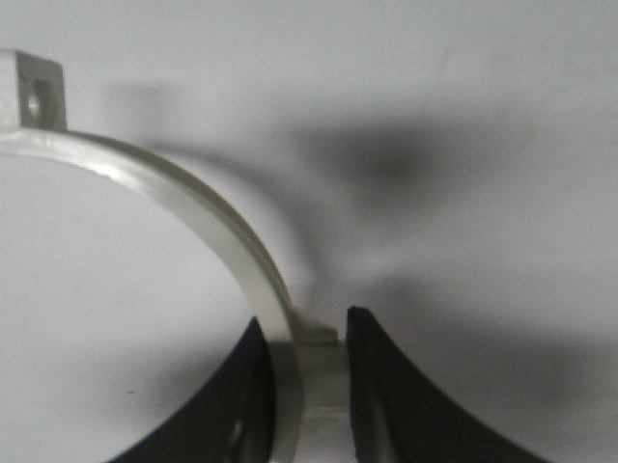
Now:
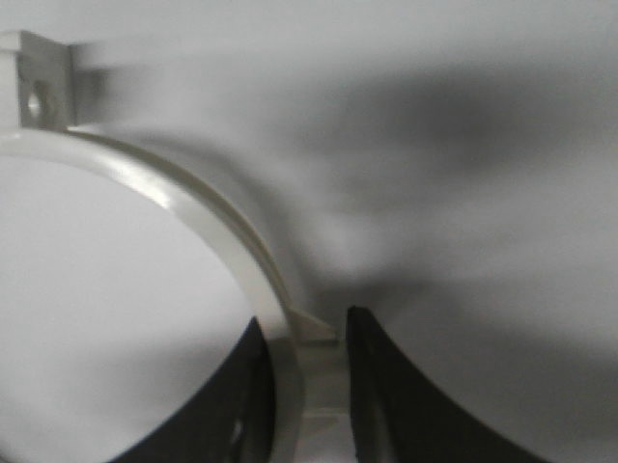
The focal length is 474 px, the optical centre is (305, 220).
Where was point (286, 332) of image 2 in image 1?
moved
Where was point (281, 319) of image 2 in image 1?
moved
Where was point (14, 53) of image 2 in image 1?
moved
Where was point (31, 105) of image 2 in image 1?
moved
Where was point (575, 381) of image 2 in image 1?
hidden
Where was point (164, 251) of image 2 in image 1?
[43, 273]
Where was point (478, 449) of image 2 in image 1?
on the gripper
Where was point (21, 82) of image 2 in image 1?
moved
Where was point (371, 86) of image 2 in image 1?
[231, 146]
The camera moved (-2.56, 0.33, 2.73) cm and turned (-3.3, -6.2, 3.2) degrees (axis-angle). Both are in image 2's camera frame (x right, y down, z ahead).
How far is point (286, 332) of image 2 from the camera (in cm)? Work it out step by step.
Same point in image 1: it moved, so can't triangulate
Depth by eye ~ 10.1 cm
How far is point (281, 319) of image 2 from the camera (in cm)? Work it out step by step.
Same point in image 1: it moved, so can't triangulate
Depth by eye ~ 9.9 cm
